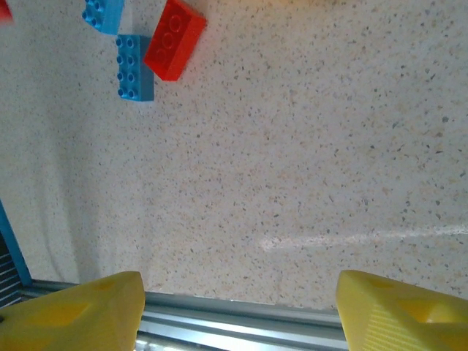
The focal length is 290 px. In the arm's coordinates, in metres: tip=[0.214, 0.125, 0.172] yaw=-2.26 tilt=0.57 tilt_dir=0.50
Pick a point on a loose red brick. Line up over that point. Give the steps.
Loose red brick: at (174, 39)
Spot straight below the gripper: (341, 175)
Offset right in the image: about -0.143 m
Offset up in the image: about 0.113 m
Image right, in the arm's axes = (cos(yaw), sin(yaw)) = (cos(-2.26), sin(-2.26)) = (-0.636, -0.772)
Image up, in the arm's axes = (-sin(yaw), cos(yaw)) = (0.772, -0.636)
Move = offset right * image right + offset up * image up = -0.143 * (-0.636, -0.772) + 0.113 * (0.772, -0.636) = (0.178, 0.039) m
New position = tip + move = (0.214, 0.125) + (0.178, 0.039) = (0.392, 0.164) m
Distance to move = sqrt(0.178^2 + 0.039^2) = 0.182 m
Already lined up (within 0.02 m)? 0.182 >= 0.02, so no
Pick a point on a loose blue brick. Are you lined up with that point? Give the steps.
Loose blue brick: at (136, 67)
Spot straight below the gripper: (341, 175)
Offset right in the image: about -0.198 m
Offset up in the image: about 0.093 m
Image right, in the arm's axes = (cos(yaw), sin(yaw)) = (cos(-2.26), sin(-2.26)) = (-0.636, -0.772)
Image up, in the arm's axes = (-sin(yaw), cos(yaw)) = (0.772, -0.636)
Move = offset right * image right + offset up * image up = -0.198 * (-0.636, -0.772) + 0.093 * (0.772, -0.636) = (0.198, 0.094) m
New position = tip + move = (0.214, 0.125) + (0.198, 0.094) = (0.412, 0.219) m
Distance to move = sqrt(0.198^2 + 0.094^2) = 0.219 m
Lined up (within 0.02 m)? 0.219 >= 0.02, so no
